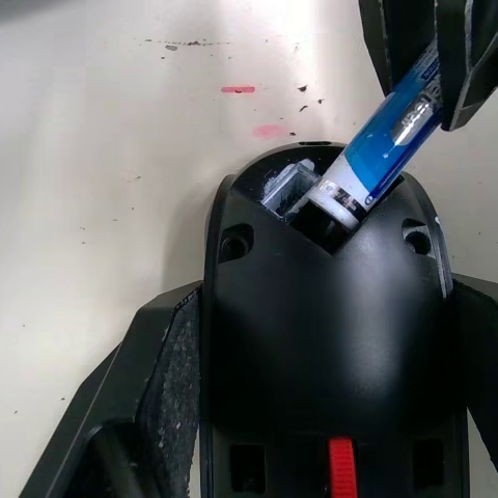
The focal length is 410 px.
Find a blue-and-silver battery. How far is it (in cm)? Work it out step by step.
Position in the image: (376, 156)
Edge pixels: (371, 119), (412, 153)
Apparent span = sqrt((412 - 371)^2 + (153 - 119)^2) = 53 px
True span ≈ 1.2 cm
Distance from the camera = focal length * true span / apparent span = 410 * 1.2 / 53 = 9.3 cm
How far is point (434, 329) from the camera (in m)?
0.088
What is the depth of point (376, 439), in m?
0.078
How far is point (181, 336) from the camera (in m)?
0.072
